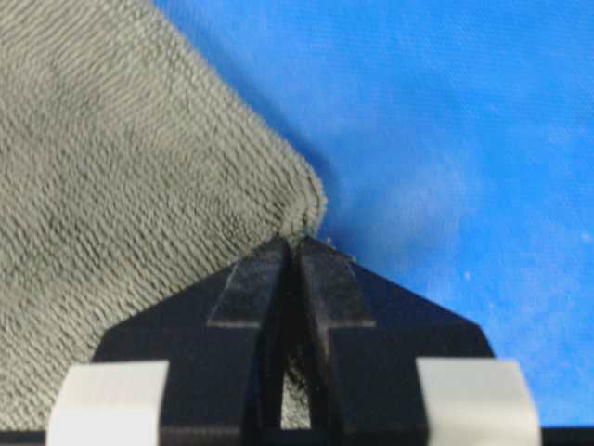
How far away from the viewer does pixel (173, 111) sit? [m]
0.161 m
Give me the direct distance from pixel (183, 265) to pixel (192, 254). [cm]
0.4 cm
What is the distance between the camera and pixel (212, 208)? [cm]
16.1 cm
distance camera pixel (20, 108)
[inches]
6.3 in
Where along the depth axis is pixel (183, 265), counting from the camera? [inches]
6.3 in
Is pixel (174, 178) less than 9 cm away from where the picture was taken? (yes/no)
no
